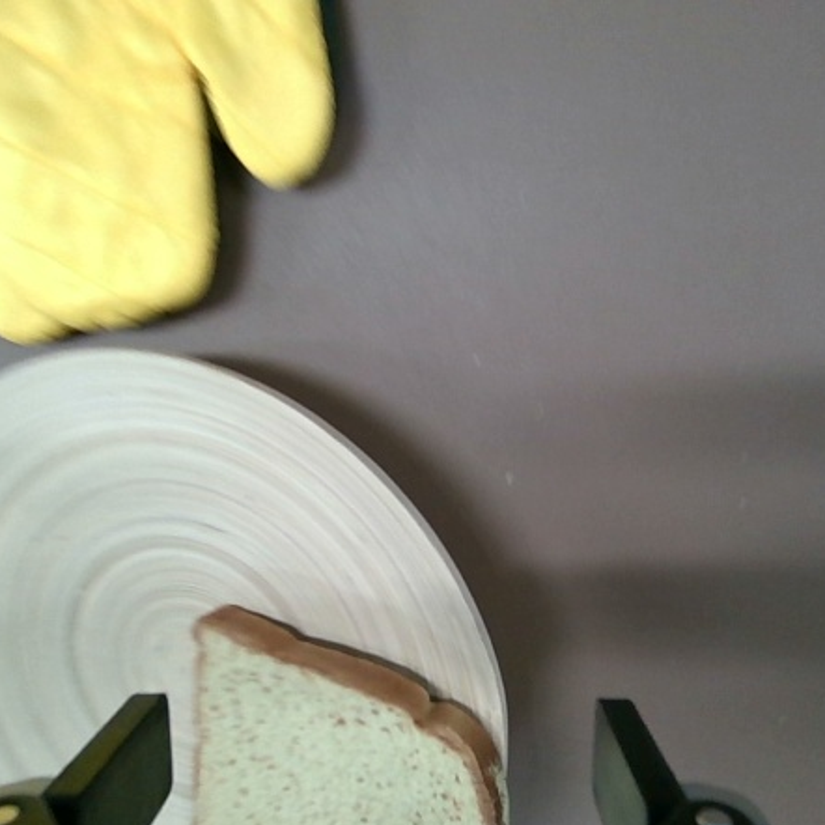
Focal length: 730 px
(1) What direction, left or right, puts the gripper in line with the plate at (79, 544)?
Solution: It's left for the plate at (79, 544).
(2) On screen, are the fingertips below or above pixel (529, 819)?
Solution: In the image, the fingertips are above pixel (529, 819).
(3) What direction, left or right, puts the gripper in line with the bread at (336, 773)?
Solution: It's left for the bread at (336, 773).
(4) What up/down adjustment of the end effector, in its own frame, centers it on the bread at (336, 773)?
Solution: Go 0.070 m down.
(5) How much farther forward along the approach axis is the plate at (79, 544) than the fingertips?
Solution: 0.146 m or so.
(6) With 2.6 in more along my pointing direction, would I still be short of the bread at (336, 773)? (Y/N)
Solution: Y
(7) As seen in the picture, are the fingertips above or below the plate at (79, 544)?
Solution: The fingertips appear below the plate at (79, 544) in the picture.
